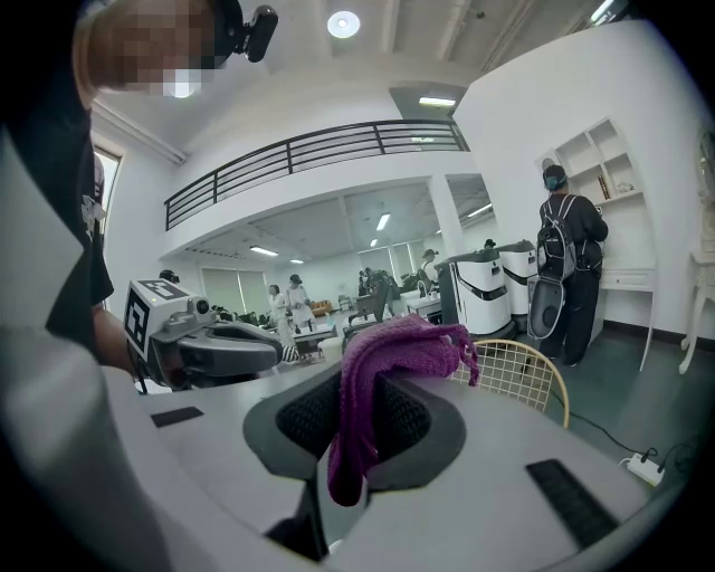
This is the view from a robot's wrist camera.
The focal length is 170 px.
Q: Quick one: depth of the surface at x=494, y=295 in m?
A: About 1.46 meters
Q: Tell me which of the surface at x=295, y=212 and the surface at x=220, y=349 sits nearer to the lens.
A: The surface at x=220, y=349
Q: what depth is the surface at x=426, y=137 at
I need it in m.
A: About 2.39 meters
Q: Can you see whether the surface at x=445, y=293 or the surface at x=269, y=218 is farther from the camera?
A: The surface at x=269, y=218
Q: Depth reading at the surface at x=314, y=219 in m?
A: About 3.46 meters
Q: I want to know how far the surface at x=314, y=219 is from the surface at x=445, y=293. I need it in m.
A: About 2.91 meters
